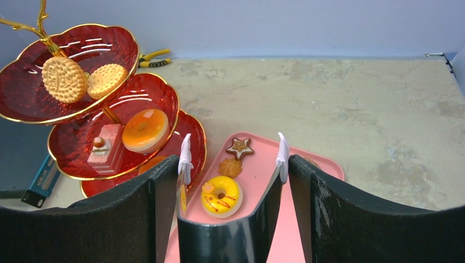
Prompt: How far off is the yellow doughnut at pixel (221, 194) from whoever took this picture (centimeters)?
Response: I'd say 39.6 cm.

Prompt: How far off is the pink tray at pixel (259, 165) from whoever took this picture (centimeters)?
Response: I'd say 43.3 cm.

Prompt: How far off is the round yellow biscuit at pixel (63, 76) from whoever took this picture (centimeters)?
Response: I'd say 24.5 cm.

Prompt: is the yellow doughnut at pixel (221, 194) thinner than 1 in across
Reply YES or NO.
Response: NO

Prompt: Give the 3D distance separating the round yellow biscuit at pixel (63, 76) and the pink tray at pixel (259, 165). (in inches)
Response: 12.3 in or so.

